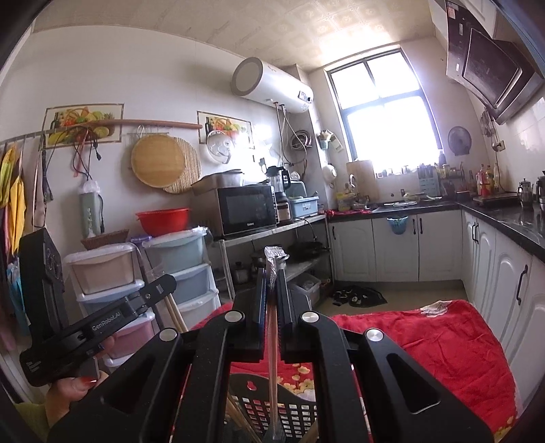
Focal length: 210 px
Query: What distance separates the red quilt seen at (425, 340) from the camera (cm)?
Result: 30
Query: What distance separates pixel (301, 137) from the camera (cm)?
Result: 211
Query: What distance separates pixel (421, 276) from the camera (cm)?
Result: 142
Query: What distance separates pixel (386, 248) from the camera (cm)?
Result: 160
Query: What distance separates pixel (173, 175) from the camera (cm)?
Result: 121
